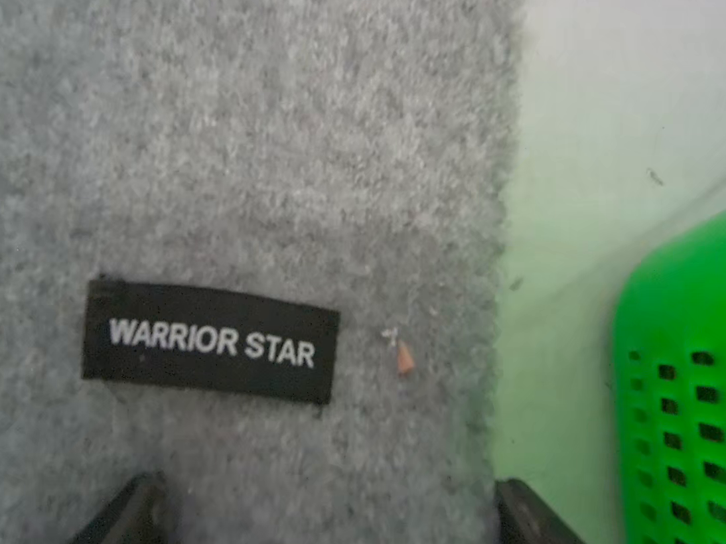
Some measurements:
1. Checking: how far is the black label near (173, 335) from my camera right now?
It's roughly 98 mm from the lens.
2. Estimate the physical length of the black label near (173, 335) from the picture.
Best guess, 55 mm.
